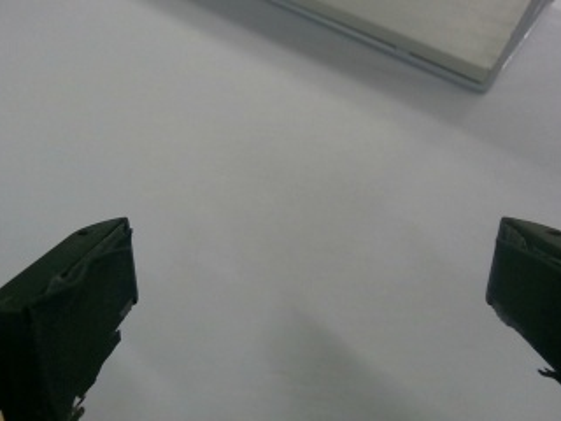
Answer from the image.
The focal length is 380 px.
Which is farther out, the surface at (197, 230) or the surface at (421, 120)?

The surface at (421, 120).

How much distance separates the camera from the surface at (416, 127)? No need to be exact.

221 millimetres.

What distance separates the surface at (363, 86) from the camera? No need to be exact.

241 millimetres.

